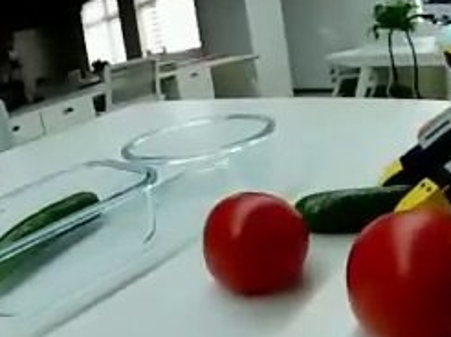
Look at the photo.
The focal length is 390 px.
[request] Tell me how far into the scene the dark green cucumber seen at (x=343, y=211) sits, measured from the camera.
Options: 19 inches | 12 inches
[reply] 12 inches
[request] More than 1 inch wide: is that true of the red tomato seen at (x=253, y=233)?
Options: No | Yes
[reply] Yes
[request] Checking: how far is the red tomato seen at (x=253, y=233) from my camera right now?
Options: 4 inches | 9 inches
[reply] 9 inches
